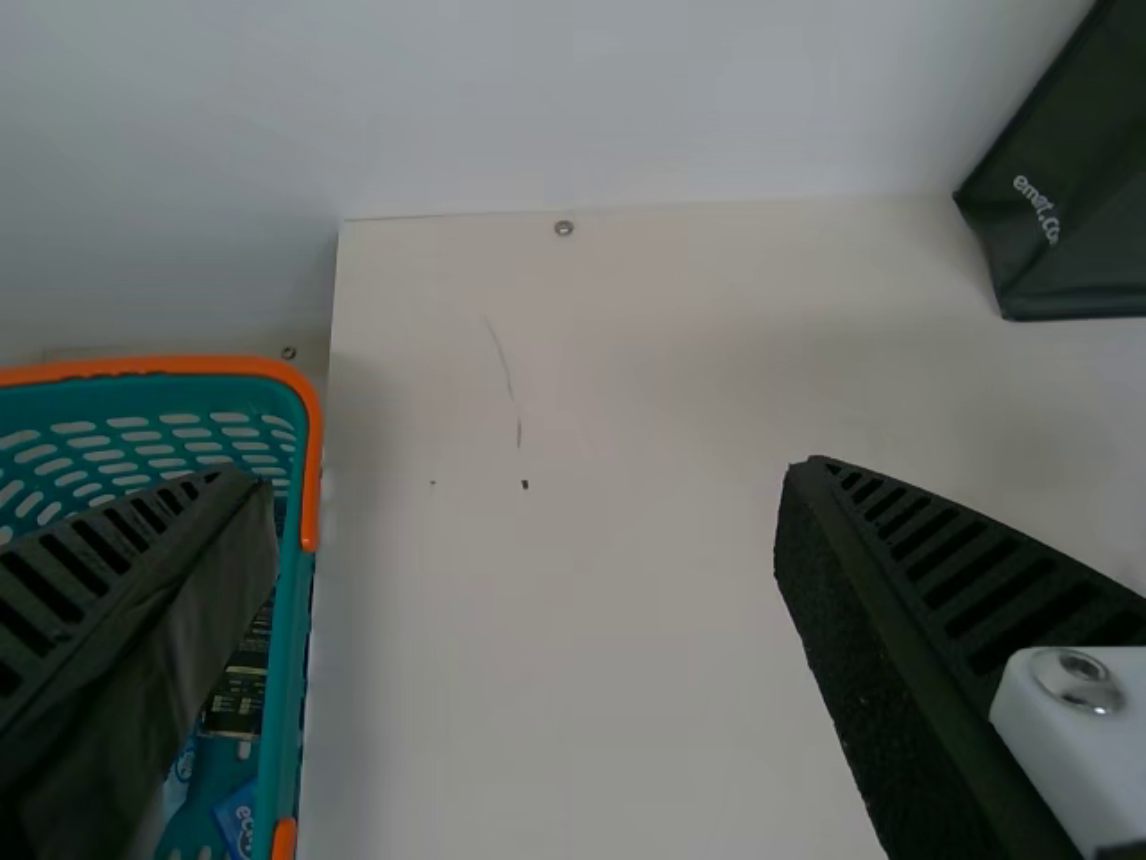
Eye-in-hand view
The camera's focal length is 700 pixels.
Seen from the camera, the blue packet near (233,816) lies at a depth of 456 mm.
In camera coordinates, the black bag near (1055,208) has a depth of 468 mm.
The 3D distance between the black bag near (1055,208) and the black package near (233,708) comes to 638 mm.
